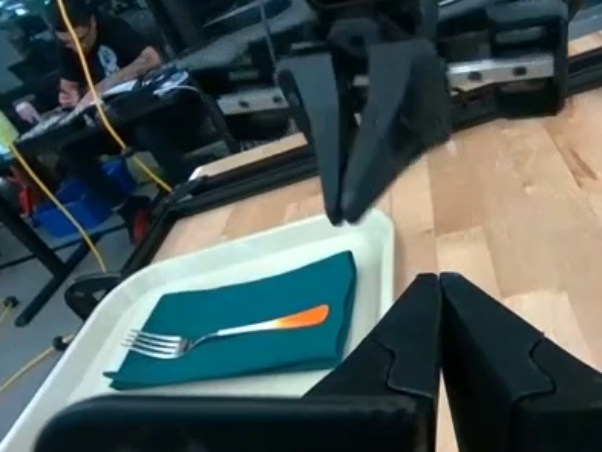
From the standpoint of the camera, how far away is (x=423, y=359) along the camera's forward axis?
2.61 inches

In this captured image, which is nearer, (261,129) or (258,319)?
(261,129)

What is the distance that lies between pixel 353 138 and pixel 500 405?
180 millimetres

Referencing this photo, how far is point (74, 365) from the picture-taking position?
532mm

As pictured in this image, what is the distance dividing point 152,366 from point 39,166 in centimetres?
238.8

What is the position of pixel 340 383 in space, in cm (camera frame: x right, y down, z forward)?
(0.5, 1.9, 6.2)

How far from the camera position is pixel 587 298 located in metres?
0.331

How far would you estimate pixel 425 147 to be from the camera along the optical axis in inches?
9.34

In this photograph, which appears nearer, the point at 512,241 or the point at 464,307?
the point at 464,307

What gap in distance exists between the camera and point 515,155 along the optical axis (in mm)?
514

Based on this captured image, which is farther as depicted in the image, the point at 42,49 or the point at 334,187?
the point at 42,49

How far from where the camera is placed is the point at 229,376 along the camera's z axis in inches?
16.93

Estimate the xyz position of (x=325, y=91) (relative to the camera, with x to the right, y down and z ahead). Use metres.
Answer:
(0.011, -0.060, 0.220)

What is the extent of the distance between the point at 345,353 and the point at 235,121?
0.208m

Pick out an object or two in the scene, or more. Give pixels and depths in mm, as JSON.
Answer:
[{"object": "fork", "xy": [227, 333], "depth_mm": 472}]

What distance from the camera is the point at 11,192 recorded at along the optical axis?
3.433m

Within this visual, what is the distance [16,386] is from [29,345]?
308 millimetres

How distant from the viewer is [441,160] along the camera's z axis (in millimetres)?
578
